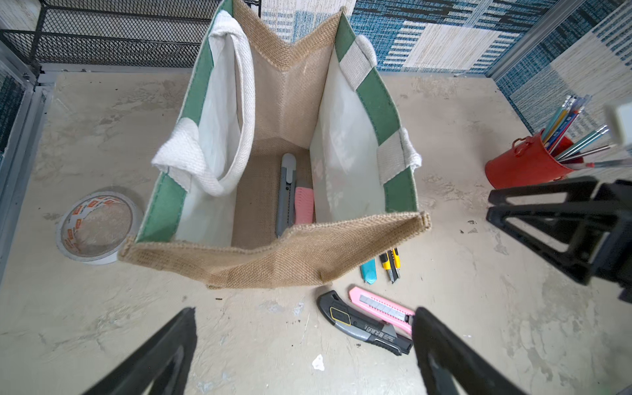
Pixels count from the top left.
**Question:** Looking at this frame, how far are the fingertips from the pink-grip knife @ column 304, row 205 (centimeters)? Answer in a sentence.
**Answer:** From the fingertips, the distance to the pink-grip knife @ column 304, row 205 comes to 28.3 cm.

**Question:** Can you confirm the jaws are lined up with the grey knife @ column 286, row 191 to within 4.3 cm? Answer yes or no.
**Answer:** no

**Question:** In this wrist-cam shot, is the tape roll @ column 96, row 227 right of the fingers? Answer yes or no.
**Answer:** no

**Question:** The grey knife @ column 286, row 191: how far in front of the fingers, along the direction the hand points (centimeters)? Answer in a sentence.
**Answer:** Looking down the gripper's axis, the fingertips are behind the grey knife @ column 286, row 191 by 28.1 cm.

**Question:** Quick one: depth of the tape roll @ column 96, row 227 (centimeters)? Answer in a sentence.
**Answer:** The estimated depth of the tape roll @ column 96, row 227 from the camera is 31.5 cm.

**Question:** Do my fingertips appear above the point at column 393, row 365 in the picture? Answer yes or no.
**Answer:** Yes.

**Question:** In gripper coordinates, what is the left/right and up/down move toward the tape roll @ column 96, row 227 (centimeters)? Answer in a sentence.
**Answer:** The sideways and vertical offset from the gripper's axis to the tape roll @ column 96, row 227 is 29.8 cm left and 9.7 cm down.

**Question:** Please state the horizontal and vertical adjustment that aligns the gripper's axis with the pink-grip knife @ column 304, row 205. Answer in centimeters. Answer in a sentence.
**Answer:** To line the gripper up with the pink-grip knife @ column 304, row 205 in its own frame, it should move 0.2 cm left and 10.2 cm down.

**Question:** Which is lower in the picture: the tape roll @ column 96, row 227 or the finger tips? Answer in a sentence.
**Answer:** In the picture, the finger tips appear lower than the tape roll @ column 96, row 227.

